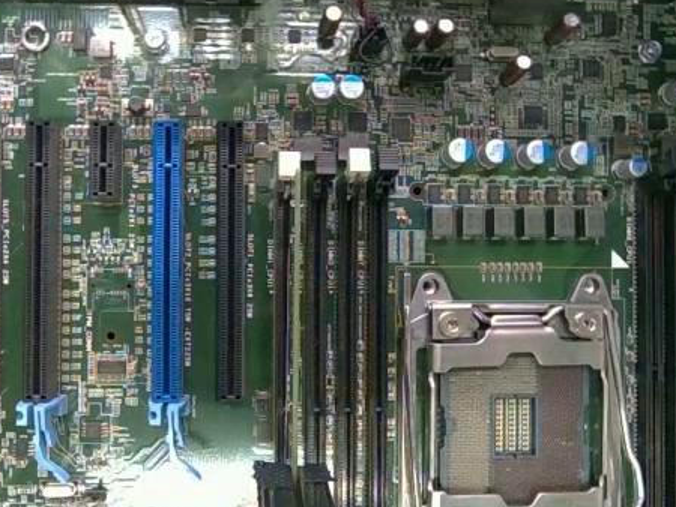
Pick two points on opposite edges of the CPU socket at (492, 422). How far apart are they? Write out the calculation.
True size ≈ 7.8 cm
Opposite edges: (398, 422), (630, 424)
Apparent size = √((630 − 398)² + (424 − 422)²) = 232 px
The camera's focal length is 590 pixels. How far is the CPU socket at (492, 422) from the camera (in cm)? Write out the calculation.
Depth = focal length × true size ÷ apparent size = 590 × 7.8 ÷ 232 = 19.8 cm
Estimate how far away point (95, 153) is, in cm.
19.3
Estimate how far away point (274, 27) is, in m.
0.201
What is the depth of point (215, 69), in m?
0.200
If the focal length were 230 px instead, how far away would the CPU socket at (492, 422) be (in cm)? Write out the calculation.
Depth = focal length × true size ÷ apparent size = 230 × 7.8 ÷ 232 = 7.7 cm
